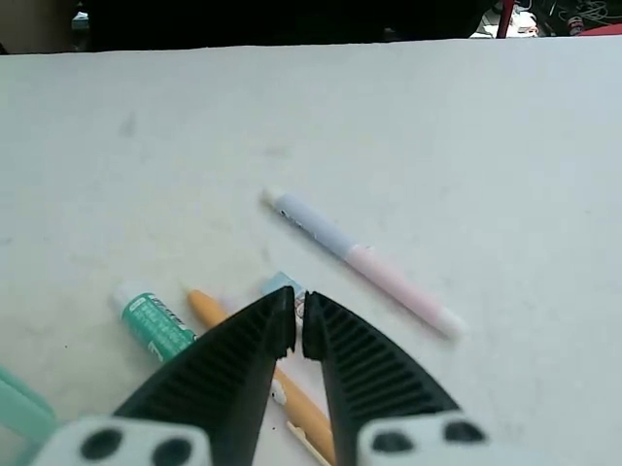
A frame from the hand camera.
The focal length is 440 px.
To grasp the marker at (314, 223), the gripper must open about 14 mm.
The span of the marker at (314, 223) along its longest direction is 137 mm.
